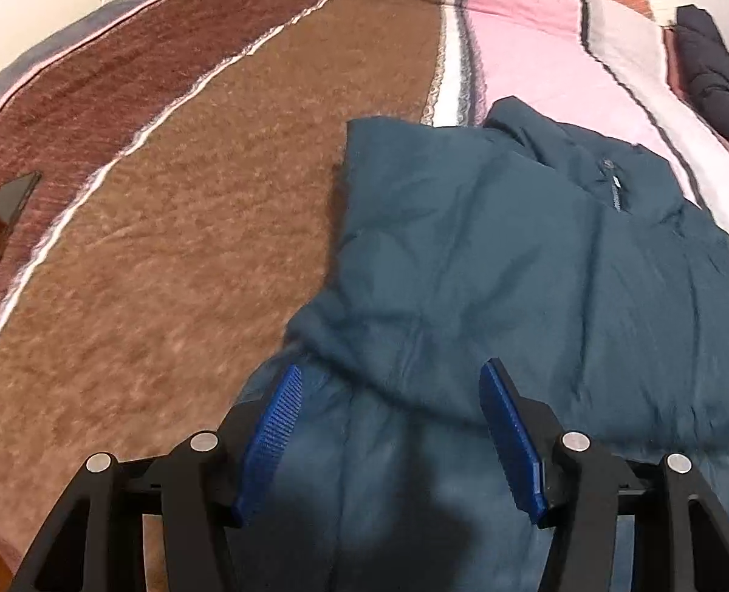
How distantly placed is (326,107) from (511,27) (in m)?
0.679

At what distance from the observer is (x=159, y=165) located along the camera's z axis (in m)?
0.289

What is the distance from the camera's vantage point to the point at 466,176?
0.210 meters

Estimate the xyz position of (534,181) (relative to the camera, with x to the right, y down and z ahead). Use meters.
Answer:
(0.104, -0.070, 0.207)

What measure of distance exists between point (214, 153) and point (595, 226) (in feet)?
1.011

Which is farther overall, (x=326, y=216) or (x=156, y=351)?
(x=326, y=216)

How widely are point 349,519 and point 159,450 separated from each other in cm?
11.4

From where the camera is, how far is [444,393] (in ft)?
0.544

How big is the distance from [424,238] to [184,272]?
6.33 inches

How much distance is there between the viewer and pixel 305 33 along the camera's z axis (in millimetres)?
498

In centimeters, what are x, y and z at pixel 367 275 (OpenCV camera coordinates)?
(0.2, -1.0, 18.5)

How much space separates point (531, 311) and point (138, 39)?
68.4cm

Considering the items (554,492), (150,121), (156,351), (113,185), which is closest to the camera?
(554,492)

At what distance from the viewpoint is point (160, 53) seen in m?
0.421

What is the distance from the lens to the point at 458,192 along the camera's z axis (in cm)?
20.4

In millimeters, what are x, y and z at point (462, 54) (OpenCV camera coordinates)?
(150, -379, 489)

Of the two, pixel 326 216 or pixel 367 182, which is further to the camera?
pixel 326 216

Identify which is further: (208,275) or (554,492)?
(208,275)

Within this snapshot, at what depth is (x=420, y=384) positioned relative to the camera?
0.167 m

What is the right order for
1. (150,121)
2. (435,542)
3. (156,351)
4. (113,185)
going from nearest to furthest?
(435,542) < (156,351) < (113,185) < (150,121)

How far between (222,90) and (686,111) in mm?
1049

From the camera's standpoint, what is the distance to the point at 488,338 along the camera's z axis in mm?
170

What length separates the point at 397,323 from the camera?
17.5 cm
